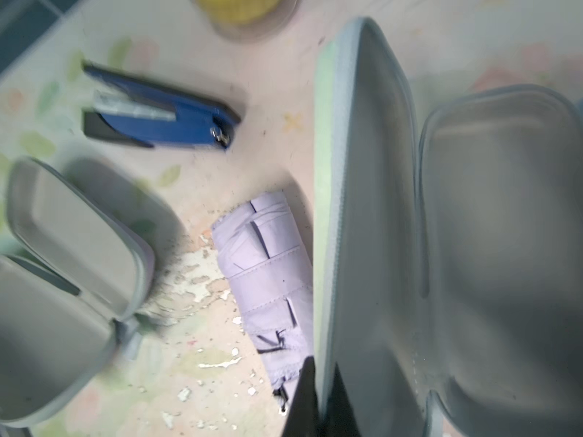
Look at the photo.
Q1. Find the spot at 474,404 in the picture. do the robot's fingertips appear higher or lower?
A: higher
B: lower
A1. A

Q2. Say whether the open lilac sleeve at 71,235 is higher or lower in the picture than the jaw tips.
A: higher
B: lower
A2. A

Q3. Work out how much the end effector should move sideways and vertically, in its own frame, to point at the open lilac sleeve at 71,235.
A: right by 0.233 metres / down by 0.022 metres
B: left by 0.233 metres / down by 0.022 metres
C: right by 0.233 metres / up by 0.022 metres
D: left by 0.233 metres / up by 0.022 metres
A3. B

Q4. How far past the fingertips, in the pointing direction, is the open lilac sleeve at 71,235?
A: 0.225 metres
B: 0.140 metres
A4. B

